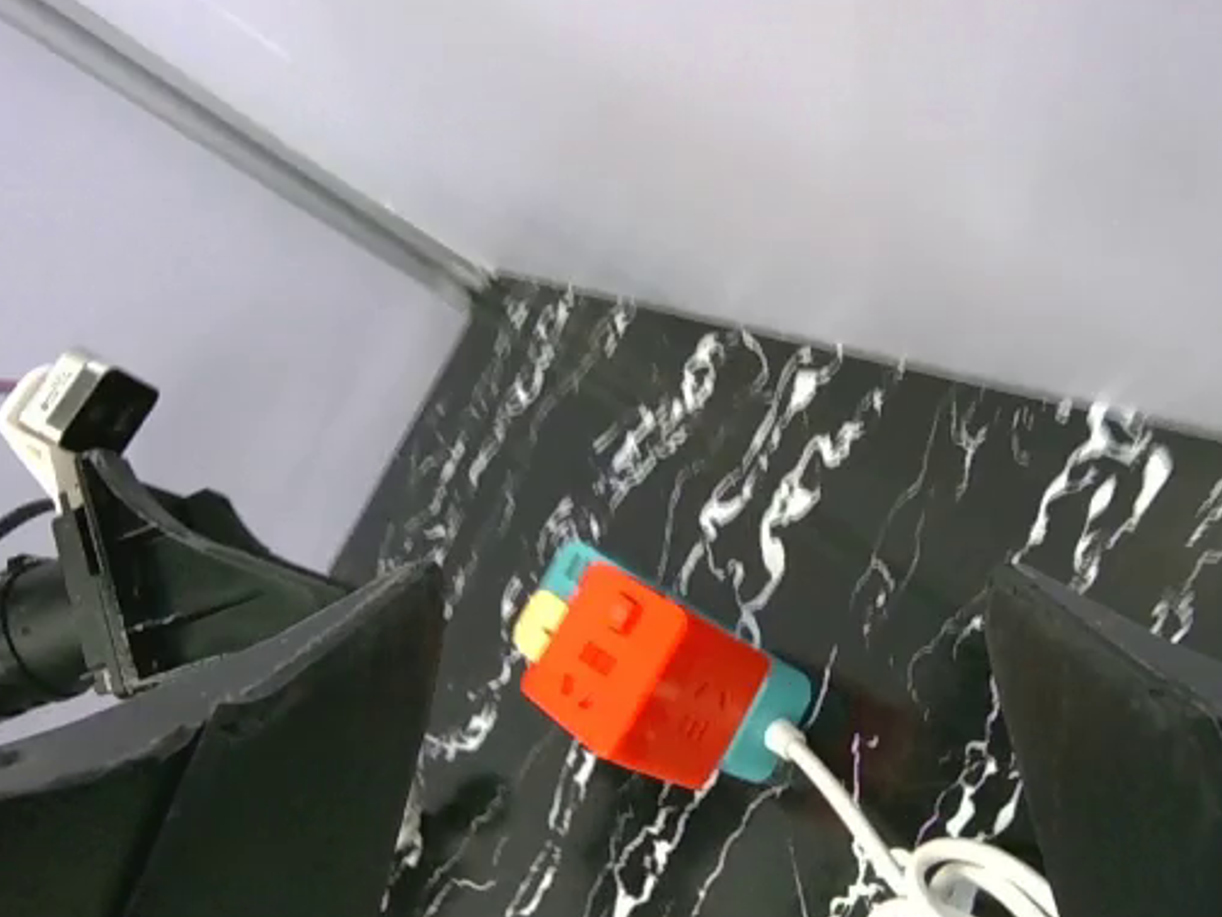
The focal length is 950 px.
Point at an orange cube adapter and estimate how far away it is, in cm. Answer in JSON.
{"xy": [652, 685], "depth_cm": 33.1}
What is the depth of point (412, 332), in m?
0.742
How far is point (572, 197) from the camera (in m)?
0.444
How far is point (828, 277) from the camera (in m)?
0.383
